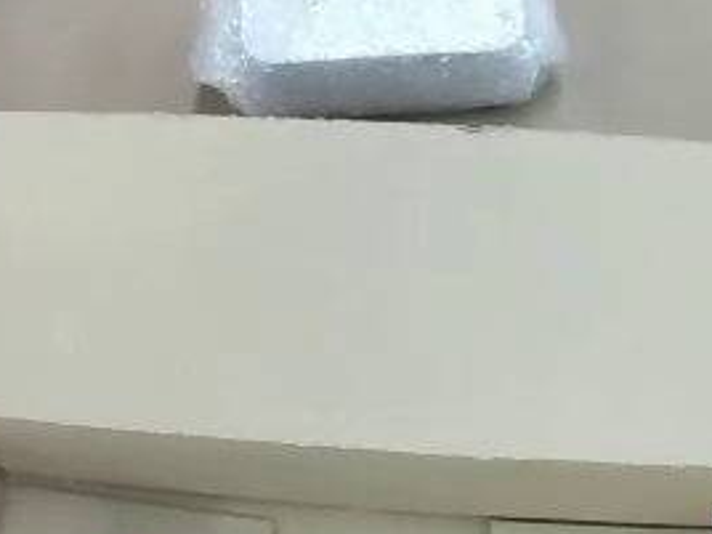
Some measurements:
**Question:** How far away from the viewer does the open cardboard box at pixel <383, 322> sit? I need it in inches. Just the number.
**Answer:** 12.5

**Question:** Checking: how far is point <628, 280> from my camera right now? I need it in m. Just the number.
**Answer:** 0.318

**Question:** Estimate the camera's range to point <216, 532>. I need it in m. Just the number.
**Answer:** 0.395

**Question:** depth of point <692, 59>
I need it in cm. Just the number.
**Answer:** 48.2

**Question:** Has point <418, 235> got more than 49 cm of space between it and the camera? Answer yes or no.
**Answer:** No

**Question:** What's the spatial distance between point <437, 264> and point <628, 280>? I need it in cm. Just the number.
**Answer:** 6.6

